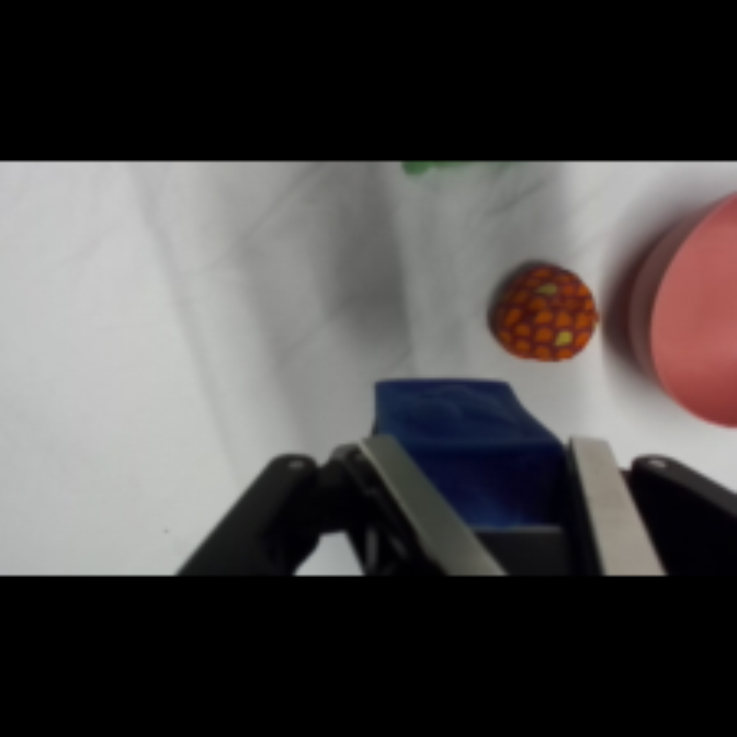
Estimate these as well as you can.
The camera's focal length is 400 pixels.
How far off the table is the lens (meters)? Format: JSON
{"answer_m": 0.327}
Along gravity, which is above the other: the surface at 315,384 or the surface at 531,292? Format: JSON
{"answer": "surface at 531,292"}
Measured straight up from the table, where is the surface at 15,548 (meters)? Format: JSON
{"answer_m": 0.000}
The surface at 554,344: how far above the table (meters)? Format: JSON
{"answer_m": 0.051}
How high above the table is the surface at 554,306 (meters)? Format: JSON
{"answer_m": 0.050}
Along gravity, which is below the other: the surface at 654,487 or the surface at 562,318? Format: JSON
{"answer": "surface at 562,318"}
